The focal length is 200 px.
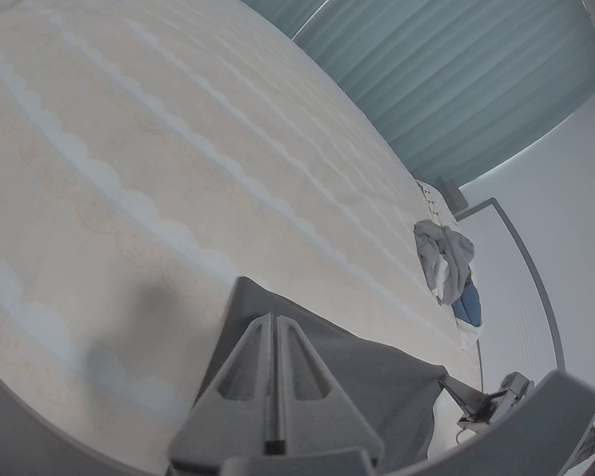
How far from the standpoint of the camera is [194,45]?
0.575 ft

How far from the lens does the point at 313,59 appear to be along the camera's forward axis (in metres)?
1.02

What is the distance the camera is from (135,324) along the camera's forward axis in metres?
0.07

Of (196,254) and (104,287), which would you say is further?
(196,254)

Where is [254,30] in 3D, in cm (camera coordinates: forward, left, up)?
(40.2, 10.6, 59.5)

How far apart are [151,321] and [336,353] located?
12.2 centimetres

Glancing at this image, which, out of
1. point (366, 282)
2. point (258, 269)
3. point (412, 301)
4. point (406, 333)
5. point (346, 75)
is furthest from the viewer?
point (346, 75)

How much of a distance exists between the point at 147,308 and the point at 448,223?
1.24 m

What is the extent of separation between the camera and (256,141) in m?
0.19

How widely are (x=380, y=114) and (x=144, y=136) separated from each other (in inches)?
60.11

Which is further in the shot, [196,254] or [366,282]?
[366,282]

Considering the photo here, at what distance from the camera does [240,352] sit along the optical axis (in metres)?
0.07

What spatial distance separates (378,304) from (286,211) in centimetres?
15.9

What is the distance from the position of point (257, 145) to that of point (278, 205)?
0.07m

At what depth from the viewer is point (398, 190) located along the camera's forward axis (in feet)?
1.97

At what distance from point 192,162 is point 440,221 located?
1.20 metres

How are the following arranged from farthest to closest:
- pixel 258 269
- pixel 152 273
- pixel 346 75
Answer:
pixel 346 75 → pixel 258 269 → pixel 152 273

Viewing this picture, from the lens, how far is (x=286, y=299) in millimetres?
141

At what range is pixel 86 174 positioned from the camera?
0.07 meters

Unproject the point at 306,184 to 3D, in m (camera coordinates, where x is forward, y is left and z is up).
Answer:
(0.219, -0.011, 0.058)

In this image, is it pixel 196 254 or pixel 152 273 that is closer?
pixel 152 273

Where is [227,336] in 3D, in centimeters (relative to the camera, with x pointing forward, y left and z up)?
(10.5, 3.8, -5.6)

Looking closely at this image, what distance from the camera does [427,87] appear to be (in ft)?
3.31
